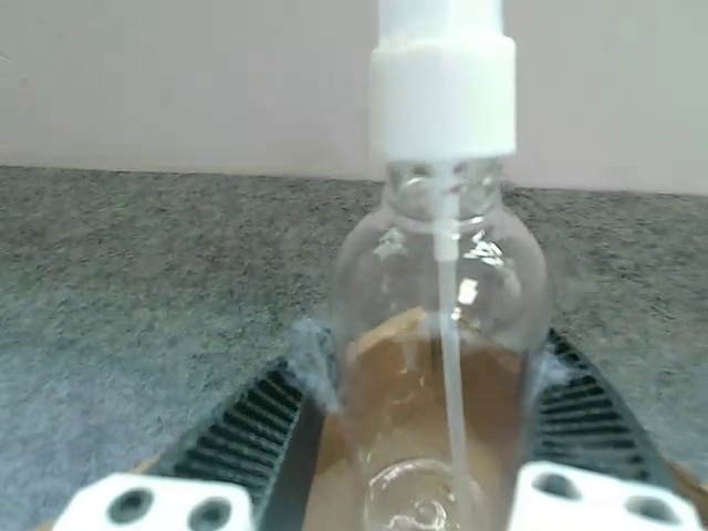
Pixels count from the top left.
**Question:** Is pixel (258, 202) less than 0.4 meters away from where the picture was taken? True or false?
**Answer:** true

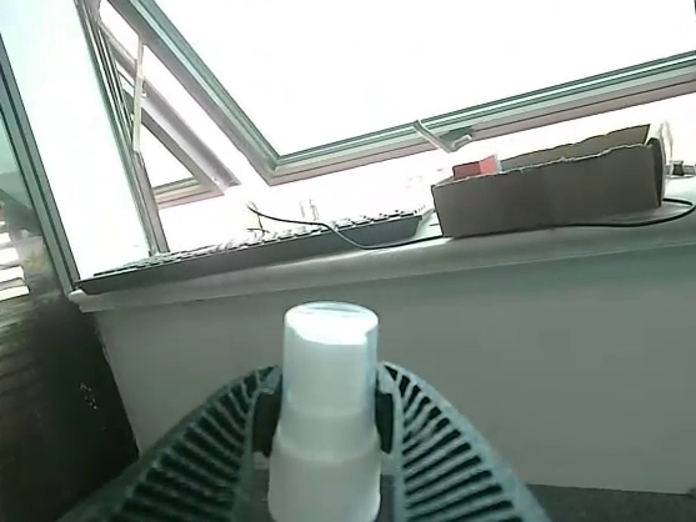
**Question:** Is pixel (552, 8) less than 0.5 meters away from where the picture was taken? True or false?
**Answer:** false

